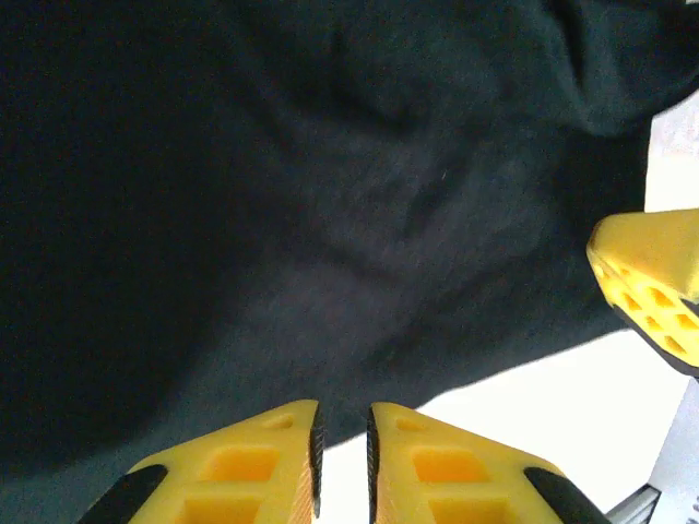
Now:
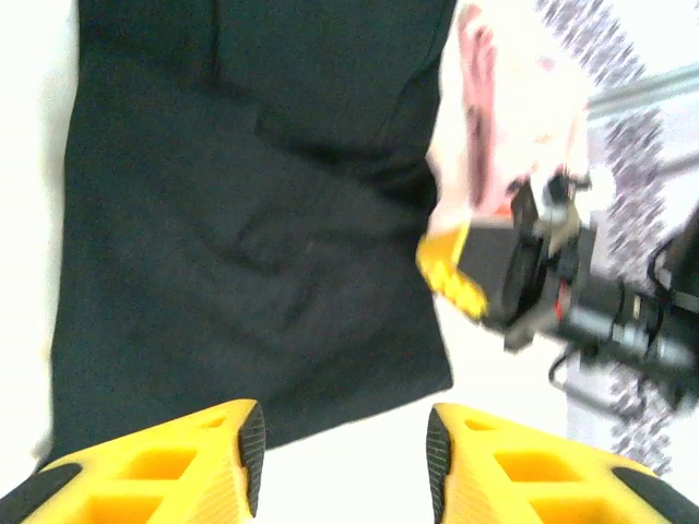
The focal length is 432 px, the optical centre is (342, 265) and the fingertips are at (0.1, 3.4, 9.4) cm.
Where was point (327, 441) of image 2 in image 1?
[460, 399]
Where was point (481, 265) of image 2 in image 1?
out of view
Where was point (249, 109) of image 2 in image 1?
out of view
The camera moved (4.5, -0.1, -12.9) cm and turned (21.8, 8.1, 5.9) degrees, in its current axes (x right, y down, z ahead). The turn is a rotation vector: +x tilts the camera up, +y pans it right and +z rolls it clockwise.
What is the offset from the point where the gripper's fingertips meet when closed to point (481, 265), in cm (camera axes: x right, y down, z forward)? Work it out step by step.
In image 1: out of view, so can't triangulate
Depth ≈ 27.8 cm
Right of the camera = (x − centre x) × depth ÷ focal length = (481 − 342) × 27.8 ÷ 432 = 8.9 cm
Down from the camera = (y − centre y) × depth ÷ focal length = (265 − 265) × 27.8 ÷ 432 = 0.0 cm
Offset = (right, down, depth) − fingertips = (8.9, 0.0, 27.8) − (0.1, 3.4, 9.4) = (8.8, -3.4, 18.4) cm
If I closed now, would that point be between the fingertips? no
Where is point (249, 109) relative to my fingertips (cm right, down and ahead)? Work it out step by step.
In image 1: out of view, so can't triangulate
Depth ≈ 27.0 cm
Right of the camera = (x − centre x) × depth ÷ focal length = (249 − 342) × 27.0 ÷ 432 = -5.8 cm
Down from the camera = (y − centre y) × depth ÷ focal length = (109 − 265) × 27.0 ÷ 432 = -9.8 cm
Offset = (right, down, depth) − fingertips = (-5.8, -9.8, 27.0) − (0.1, 3.4, 9.4) = (-5.9, -13.2, 17.6) cm
If I closed now, would that point be between the fingertips? no
